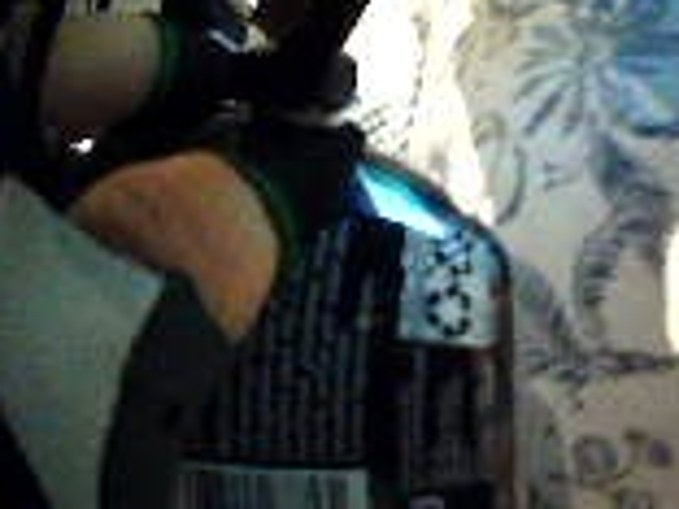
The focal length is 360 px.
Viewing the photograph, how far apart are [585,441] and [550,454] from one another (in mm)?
21

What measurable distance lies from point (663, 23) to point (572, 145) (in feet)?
0.24

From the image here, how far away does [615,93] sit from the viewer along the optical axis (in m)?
0.10

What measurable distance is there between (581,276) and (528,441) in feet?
0.27

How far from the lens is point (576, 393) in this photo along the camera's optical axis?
115mm

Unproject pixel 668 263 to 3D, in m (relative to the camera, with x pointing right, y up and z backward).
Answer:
(0.107, -0.007, -0.083)

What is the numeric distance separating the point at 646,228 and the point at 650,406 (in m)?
0.07

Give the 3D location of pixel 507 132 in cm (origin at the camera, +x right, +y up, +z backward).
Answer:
(8.3, 6.4, -16.2)

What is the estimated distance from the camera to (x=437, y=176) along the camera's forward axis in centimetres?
21.4

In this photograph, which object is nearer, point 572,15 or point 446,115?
point 572,15

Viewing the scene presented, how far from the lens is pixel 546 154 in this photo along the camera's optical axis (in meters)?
0.14

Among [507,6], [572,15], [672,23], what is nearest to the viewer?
[672,23]

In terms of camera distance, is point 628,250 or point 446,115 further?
point 446,115

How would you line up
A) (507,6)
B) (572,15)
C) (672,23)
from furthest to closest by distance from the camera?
1. (507,6)
2. (572,15)
3. (672,23)

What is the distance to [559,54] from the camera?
0.13 metres

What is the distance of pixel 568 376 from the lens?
0.12m

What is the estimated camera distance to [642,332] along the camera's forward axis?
91 millimetres

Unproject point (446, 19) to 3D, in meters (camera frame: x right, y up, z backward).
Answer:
(0.068, 0.188, -0.239)

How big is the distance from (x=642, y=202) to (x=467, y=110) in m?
0.13

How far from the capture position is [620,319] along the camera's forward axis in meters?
0.10

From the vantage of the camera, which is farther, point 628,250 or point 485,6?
point 485,6

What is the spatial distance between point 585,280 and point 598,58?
10.4cm

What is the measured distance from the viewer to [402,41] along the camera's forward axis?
0.30m
